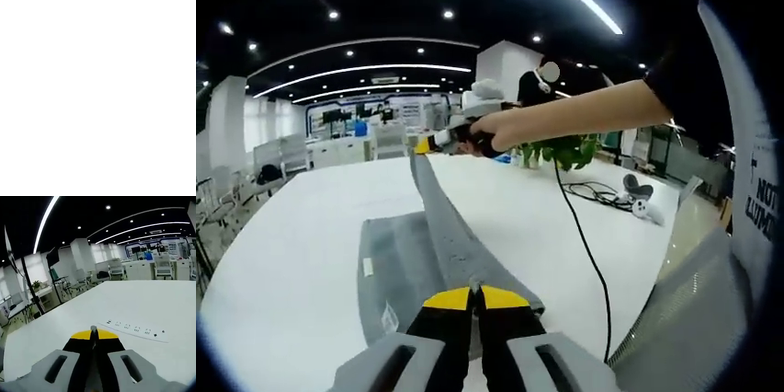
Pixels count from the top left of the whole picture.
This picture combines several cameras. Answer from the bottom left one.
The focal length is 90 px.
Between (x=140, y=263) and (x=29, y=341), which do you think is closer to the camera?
(x=29, y=341)

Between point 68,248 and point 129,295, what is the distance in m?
5.385

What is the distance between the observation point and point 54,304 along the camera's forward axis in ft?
9.597

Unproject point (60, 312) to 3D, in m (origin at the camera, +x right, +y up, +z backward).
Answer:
(-0.267, -0.132, -0.567)

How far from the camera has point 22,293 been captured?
121.80 inches

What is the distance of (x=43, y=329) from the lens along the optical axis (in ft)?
1.278

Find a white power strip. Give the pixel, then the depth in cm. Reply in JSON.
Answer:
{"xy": [136, 328], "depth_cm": 27.7}

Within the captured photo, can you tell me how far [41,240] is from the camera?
2783mm

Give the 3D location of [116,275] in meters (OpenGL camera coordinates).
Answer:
(0.597, 0.601, -2.678)

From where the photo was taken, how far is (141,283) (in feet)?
2.229

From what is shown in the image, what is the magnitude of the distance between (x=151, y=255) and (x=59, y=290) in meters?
3.175

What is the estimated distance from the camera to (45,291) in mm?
1834

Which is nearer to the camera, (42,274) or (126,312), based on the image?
(126,312)

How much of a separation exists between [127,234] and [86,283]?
4.730m

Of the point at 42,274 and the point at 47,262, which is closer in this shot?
the point at 47,262

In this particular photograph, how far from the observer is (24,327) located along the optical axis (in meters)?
0.423

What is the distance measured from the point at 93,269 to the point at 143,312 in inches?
174.85

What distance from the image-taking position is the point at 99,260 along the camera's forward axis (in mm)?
5479
